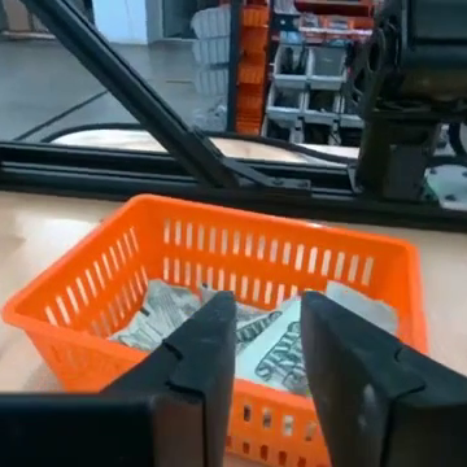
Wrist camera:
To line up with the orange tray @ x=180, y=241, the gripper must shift left.
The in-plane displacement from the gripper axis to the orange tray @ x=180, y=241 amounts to 3.7 cm to the left and 3.0 cm down.
